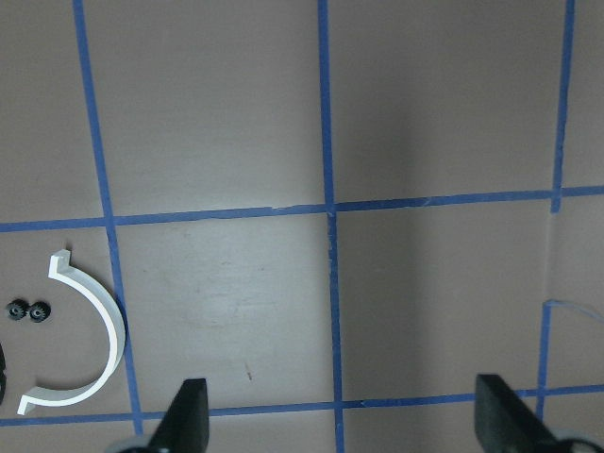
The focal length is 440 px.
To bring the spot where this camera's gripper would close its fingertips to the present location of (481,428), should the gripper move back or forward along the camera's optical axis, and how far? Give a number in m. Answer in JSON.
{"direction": "back", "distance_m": 0.020}

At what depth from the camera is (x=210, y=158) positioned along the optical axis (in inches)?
18.08

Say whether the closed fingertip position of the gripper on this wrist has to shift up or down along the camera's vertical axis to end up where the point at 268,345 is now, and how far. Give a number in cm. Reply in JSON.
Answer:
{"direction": "down", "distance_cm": 7.8}

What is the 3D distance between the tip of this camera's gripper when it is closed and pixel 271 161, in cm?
32.9

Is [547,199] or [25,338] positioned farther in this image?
[25,338]

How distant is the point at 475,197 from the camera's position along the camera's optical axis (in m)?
0.47

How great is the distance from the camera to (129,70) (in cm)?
44.0

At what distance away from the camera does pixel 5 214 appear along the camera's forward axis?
1.545 feet

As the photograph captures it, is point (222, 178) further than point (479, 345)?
No

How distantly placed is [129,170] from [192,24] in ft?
0.53

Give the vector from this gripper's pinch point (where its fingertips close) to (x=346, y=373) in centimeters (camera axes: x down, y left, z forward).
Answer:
(11.2, -3.7, 35.2)

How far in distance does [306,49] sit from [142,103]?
0.576 feet

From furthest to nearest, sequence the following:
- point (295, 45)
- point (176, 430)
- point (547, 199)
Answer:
point (547, 199) > point (295, 45) > point (176, 430)

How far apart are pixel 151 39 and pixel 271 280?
0.910 ft

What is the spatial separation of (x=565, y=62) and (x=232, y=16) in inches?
13.30

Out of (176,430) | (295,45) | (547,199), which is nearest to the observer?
(176,430)

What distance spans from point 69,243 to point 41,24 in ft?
0.73

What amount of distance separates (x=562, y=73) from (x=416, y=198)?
0.630ft

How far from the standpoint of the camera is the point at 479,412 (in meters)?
0.14

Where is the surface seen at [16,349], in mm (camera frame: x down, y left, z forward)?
(140, 333, 504)

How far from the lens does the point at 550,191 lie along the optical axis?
1.538 ft

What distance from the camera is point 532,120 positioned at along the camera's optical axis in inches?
17.85

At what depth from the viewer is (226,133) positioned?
454 millimetres

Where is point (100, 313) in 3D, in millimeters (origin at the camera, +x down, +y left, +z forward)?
(97, 231, 495)

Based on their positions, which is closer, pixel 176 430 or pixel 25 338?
pixel 176 430

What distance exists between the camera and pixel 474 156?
46.1 centimetres

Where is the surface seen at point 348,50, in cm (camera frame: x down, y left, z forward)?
(-17.8, -4.4, 43.8)
